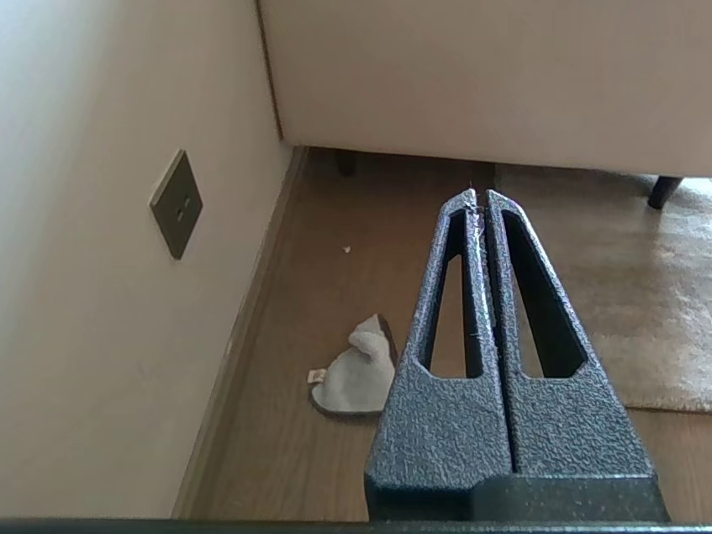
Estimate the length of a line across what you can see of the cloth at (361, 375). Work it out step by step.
Physical size ≈ 13.9 cm
Endpoints: (323, 413), (393, 344)
Apparent size = √((393 - 323)² + (413 - 344)²) = 98 px
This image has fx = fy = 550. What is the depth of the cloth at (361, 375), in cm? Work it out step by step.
Depth = focal length × physical size / apparent size = 550 × 13.9 / 98 = 78.0 cm
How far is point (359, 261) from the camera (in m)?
0.989
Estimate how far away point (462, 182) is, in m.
1.126
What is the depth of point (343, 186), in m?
1.109
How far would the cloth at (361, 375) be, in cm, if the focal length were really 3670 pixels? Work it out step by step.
Depth = focal length × physical size / apparent size = 3670 × 13.9 / 98 = 520.5 cm
